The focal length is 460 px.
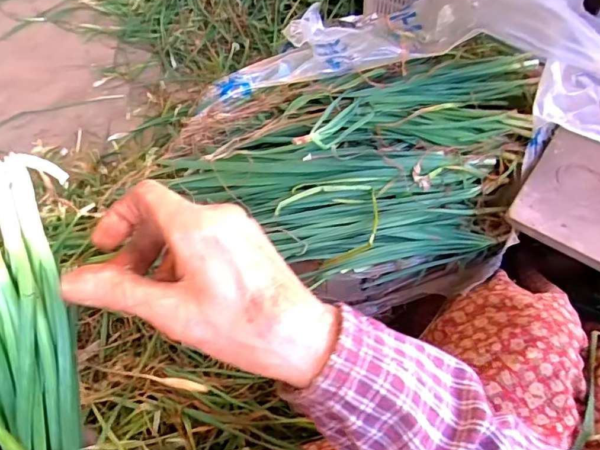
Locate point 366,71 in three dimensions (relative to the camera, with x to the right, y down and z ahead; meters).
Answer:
(0.096, -0.222, 0.668)

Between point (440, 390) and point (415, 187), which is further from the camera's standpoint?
point (415, 187)

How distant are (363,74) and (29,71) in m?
1.156

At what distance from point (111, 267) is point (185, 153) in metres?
0.408

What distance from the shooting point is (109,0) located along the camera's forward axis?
1515 mm

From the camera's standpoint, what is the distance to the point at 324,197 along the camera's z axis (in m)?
0.541

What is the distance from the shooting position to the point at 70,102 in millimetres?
1254

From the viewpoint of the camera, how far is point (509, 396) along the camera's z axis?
1.286 feet

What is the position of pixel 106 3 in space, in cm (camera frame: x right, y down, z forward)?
(-64.8, -73.9, 150.7)

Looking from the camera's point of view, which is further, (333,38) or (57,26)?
(57,26)

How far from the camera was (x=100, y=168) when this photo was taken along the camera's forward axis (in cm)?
105.7

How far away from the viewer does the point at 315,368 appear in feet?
0.688

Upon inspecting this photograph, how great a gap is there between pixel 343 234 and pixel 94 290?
337mm

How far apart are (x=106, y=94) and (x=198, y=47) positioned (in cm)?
29.1

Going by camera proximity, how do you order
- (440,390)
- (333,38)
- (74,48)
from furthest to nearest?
(74,48), (333,38), (440,390)

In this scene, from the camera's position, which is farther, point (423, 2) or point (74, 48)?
point (74, 48)

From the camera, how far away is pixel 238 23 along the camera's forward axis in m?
1.321

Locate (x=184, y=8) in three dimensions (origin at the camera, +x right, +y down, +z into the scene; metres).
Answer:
(-0.350, -0.654, 1.372)

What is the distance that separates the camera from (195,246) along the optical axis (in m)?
0.218

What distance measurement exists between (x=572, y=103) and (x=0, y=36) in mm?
1651

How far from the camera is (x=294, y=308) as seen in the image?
0.217 meters

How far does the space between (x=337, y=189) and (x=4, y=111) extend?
114.9 centimetres

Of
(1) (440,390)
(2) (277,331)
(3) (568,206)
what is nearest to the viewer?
(2) (277,331)
